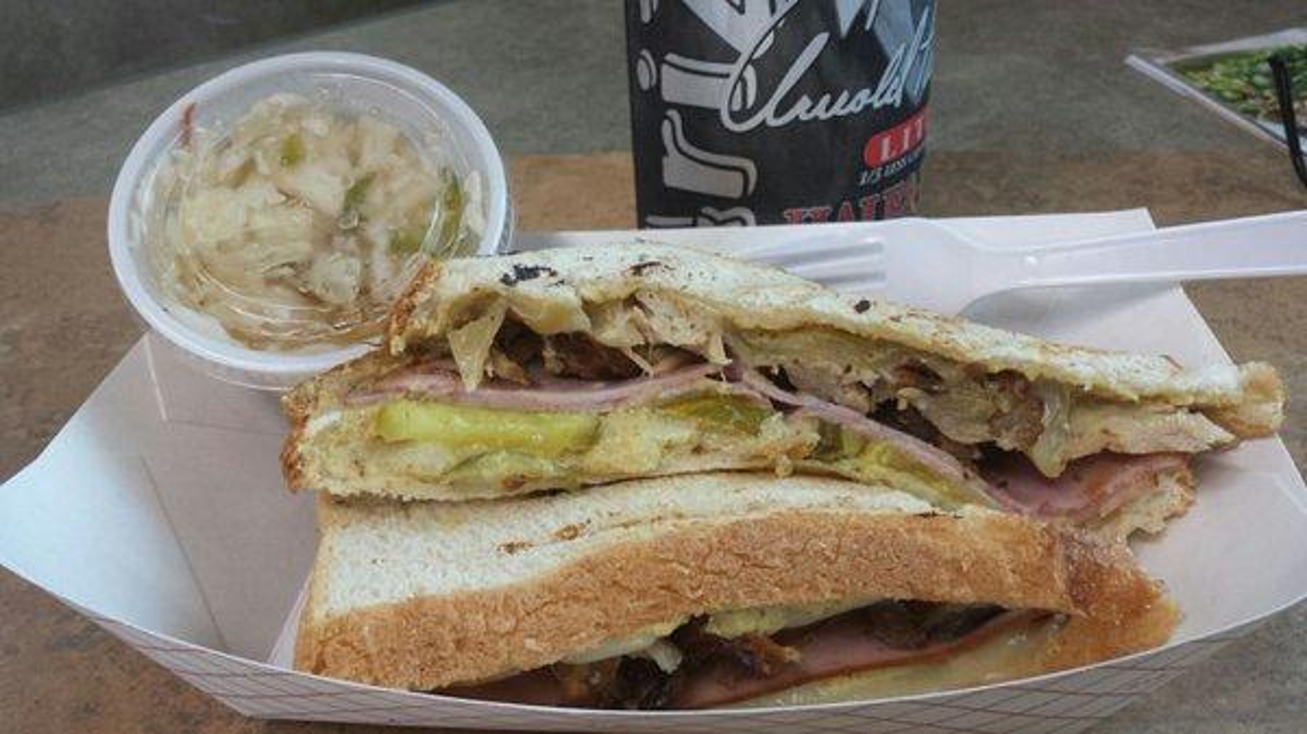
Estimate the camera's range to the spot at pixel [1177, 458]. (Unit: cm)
About 33 cm

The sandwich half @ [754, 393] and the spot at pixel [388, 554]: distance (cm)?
About 6 cm

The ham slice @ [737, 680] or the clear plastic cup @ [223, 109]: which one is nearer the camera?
The ham slice

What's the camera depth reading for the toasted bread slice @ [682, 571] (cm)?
About 31 cm

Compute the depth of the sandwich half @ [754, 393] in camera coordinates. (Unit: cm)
About 32 cm

